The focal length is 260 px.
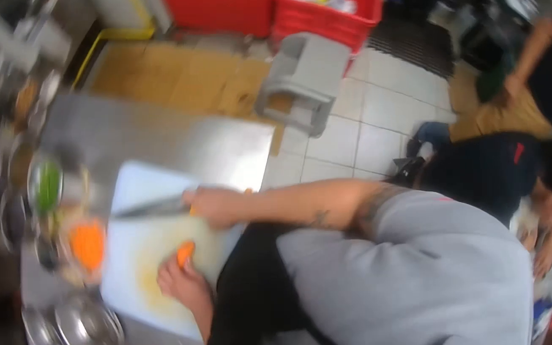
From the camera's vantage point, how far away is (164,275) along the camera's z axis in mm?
483

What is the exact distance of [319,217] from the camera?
15.48 inches

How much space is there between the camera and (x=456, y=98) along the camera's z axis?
1.51m

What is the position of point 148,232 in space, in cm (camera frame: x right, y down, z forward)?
(-29.9, 14.3, 54.8)

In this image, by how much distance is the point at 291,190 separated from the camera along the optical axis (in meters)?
0.41

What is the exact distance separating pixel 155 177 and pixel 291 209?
358mm

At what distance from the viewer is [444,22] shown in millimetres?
1484

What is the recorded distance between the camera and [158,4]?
118.9 cm

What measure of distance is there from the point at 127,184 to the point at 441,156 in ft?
3.81

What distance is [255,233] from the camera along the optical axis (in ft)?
1.79

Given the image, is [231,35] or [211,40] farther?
[211,40]

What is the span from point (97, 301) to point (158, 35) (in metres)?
1.60

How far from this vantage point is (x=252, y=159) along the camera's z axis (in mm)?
630

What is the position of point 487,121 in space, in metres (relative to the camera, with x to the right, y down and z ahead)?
(0.912, -0.212, 0.832)

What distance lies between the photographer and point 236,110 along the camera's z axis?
1.54 meters

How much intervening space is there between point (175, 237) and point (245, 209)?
22.2 cm

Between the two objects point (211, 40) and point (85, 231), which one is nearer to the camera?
point (85, 231)

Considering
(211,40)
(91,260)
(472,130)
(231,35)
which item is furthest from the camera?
(211,40)

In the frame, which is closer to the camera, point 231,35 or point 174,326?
point 174,326

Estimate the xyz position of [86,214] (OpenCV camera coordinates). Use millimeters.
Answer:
(-515, 118, 559)

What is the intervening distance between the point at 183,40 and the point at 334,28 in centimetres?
98.6

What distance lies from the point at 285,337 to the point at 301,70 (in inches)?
44.52

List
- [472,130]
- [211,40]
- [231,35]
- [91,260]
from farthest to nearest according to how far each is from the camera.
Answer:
[211,40], [231,35], [472,130], [91,260]
